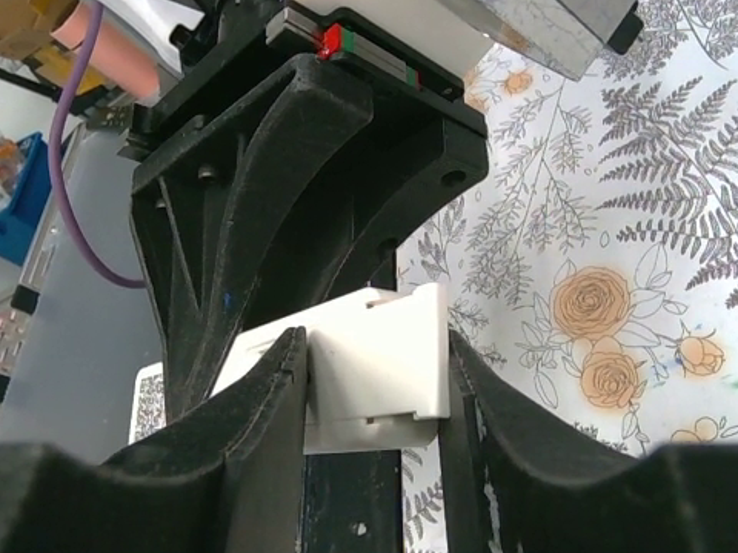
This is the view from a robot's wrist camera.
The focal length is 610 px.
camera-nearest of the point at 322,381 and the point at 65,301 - The point at 322,381.
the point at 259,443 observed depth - 8.2 centimeters.
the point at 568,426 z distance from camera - 8.8 centimeters.
